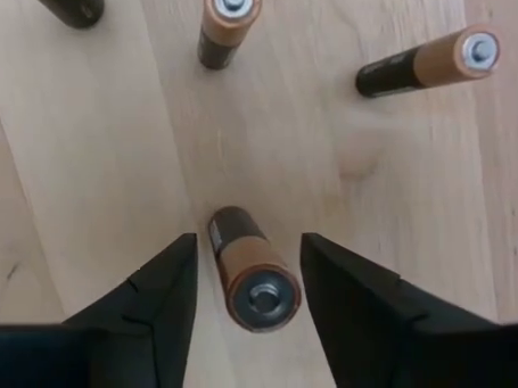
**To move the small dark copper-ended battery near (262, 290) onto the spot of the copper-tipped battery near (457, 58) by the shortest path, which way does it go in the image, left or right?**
Right.

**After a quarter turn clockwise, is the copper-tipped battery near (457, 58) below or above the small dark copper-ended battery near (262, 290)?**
Below.

